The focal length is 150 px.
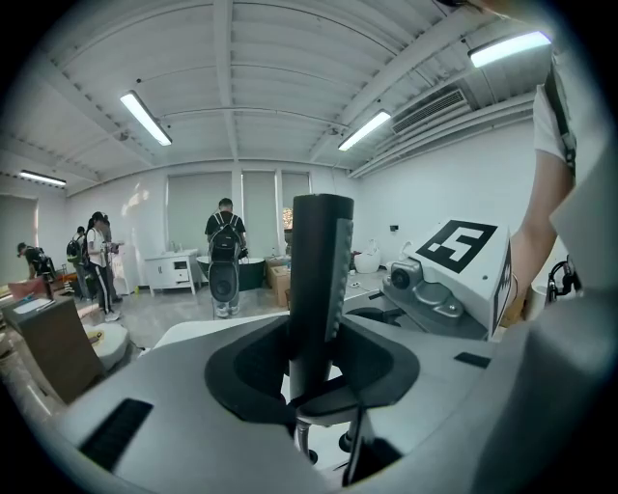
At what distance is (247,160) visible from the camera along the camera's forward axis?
12.282 feet

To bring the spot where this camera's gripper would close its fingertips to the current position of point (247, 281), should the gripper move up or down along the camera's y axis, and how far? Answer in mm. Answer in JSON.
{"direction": "down", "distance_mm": 822}

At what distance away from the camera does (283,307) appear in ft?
7.929

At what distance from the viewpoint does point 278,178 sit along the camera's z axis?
4117 millimetres

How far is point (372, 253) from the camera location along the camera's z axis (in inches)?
165.63

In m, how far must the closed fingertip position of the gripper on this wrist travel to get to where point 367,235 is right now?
5.136

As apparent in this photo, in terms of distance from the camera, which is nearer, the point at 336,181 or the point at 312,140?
the point at 312,140

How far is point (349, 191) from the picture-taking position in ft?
16.074

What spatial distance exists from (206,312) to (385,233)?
4.829 m

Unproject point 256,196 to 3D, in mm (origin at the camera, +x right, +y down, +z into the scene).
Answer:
(-1627, -1359, 4002)

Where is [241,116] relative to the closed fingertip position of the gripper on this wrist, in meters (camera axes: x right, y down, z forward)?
(-1.374, -2.520, 2.033)

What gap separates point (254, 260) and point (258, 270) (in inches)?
12.46

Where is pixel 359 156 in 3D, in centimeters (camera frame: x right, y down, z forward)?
(153.7, -279.6, 422.0)

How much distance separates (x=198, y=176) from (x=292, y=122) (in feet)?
9.769

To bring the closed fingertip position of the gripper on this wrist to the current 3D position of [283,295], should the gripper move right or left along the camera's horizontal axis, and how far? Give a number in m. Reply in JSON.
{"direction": "left", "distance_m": 0.495}

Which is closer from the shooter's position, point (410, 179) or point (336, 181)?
point (410, 179)

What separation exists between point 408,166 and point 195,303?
588.4 cm

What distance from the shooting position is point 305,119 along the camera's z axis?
7.498 feet

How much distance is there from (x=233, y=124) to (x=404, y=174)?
415.5 centimetres

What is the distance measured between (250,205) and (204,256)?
1926mm

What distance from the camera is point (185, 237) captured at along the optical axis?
10.581 feet

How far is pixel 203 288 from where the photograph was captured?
3.101m

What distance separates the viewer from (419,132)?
218.1 centimetres

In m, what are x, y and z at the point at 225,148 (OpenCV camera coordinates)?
(-2.284, -2.502, 3.120)

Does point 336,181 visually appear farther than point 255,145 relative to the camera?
Yes
